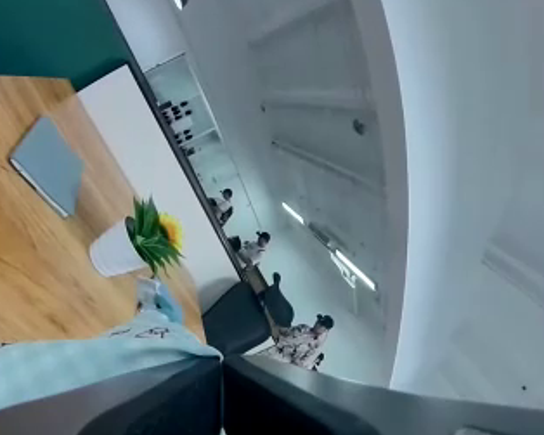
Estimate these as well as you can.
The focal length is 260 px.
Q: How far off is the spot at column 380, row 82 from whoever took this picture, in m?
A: 1.416 m.
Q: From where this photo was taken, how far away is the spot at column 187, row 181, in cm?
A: 99.0 cm.
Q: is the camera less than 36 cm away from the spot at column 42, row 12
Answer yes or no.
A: No.
